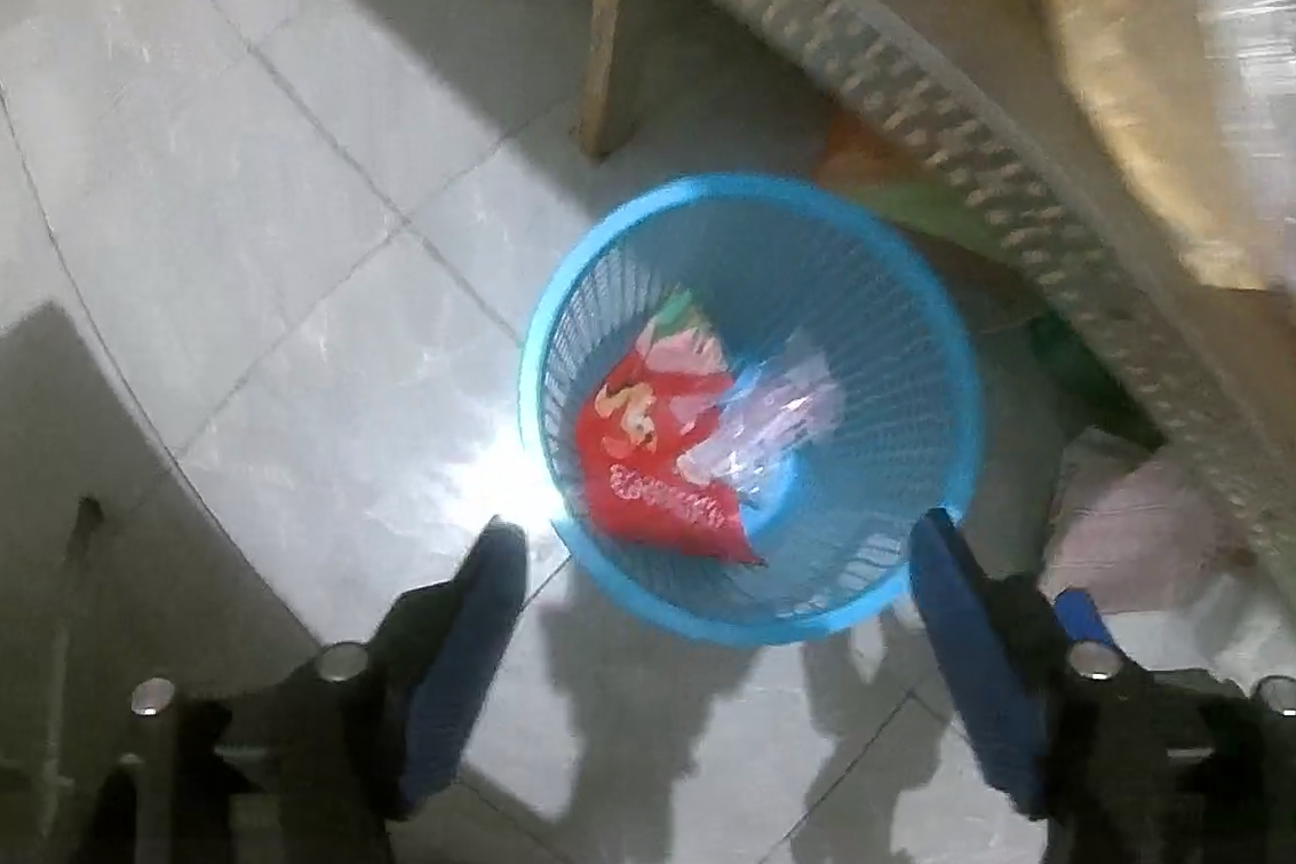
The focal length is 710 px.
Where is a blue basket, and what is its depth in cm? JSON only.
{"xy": [771, 259], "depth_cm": 45.4}
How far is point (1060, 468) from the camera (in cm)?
61.9
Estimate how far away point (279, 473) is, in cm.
48.5
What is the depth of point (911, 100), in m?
0.280
